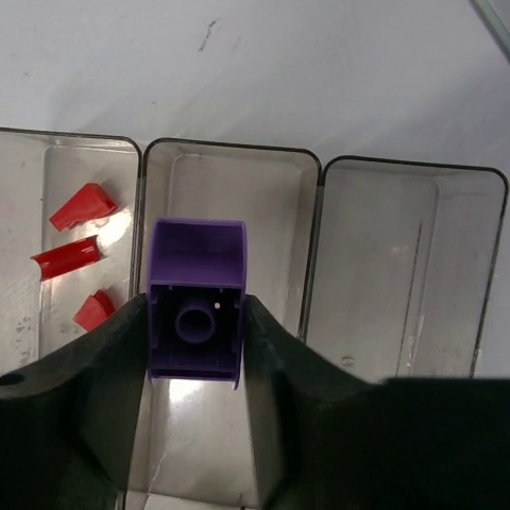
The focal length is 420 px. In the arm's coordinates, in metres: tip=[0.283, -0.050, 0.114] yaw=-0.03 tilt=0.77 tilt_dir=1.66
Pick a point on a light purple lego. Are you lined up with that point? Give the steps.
Light purple lego: at (198, 255)
Where the gripper would land if lowered straight down: (195, 304)
Error right in the picture: about 0.001 m
Error up in the picture: about 0.018 m
Picture right, in the arm's axes = (cos(yaw), sin(yaw)) = (cos(-0.03), sin(-0.03)) = (1.000, -0.030)
Picture up, in the arm's axes = (-sin(yaw), cos(yaw)) = (0.030, 1.000)
Move = error right * picture right + error up * picture up = 0.001 * (1.000, -0.030) + 0.018 * (0.030, 1.000) = (0.002, 0.018) m
Goal = tip + move = (0.283, -0.050) + (0.002, 0.018) = (0.285, -0.032) m
Length of the move = sqrt(0.002^2 + 0.018^2) = 0.018 m
Lined up (within 0.02 m)? 0.018 < 0.02, so yes
